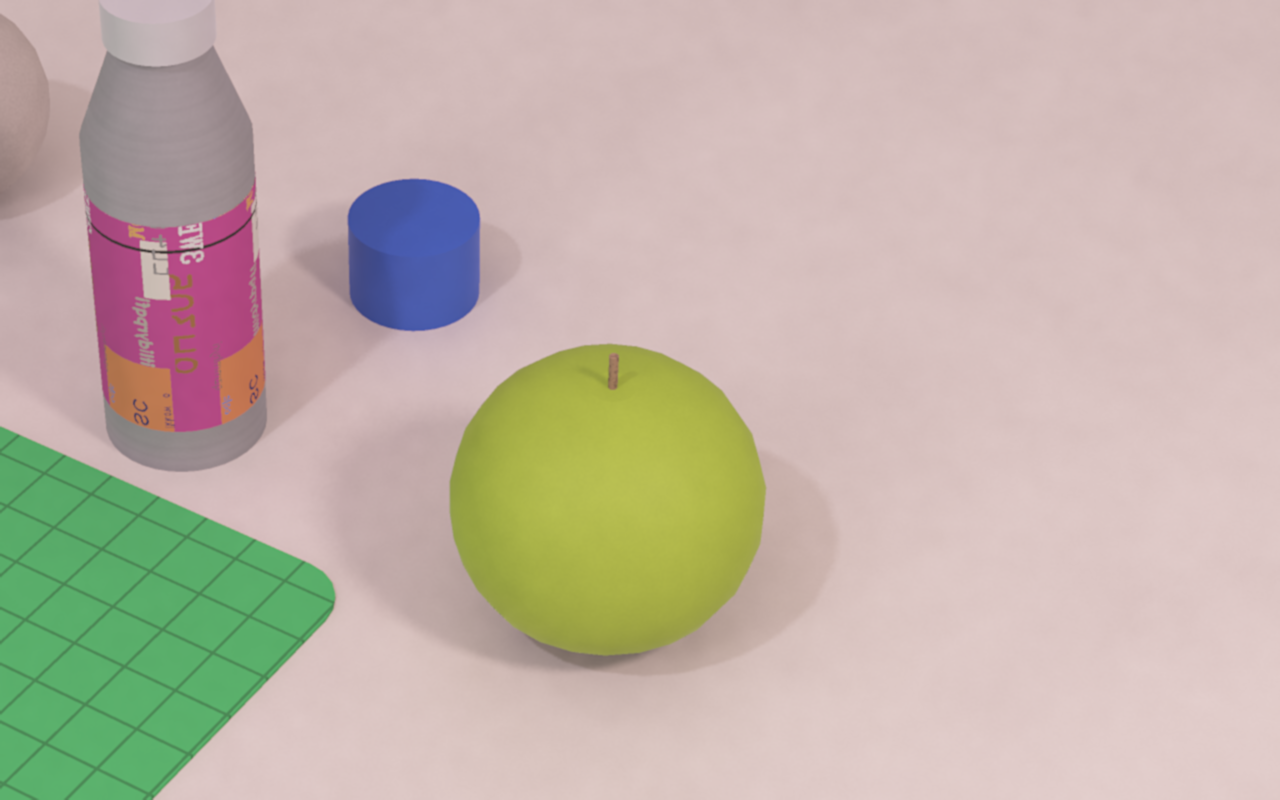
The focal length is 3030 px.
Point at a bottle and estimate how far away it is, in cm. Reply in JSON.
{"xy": [173, 240], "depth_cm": 80.9}
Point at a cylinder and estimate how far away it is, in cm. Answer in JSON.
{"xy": [414, 254], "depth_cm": 89.8}
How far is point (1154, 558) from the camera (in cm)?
85.0
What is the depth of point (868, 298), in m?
0.937
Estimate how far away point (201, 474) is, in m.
0.861
